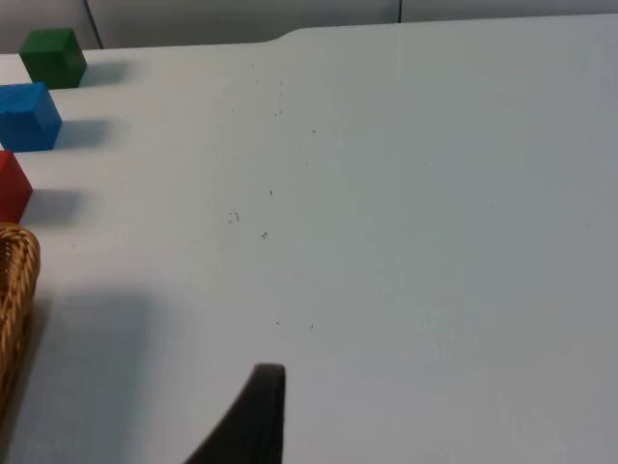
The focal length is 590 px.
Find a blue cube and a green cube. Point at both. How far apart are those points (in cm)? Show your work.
Blue cube: pixel (31, 121), depth ≈ 59.3 cm
Green cube: pixel (52, 57), depth ≈ 66.3 cm
Difference in the image plane ≈ 8.7 cm
Depth difference = 66.3 - 59.3 = 7.0 cm
Distance = √(difference in the image plane² + depth difference²) = √(8.7² + 7.0²) = 11.2 cm
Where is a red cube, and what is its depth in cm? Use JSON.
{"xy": [15, 188], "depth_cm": 54.8}
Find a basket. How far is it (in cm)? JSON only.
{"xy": [20, 253], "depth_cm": 43.1}
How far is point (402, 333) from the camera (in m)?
0.446
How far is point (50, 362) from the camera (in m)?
0.450
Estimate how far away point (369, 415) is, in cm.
40.6
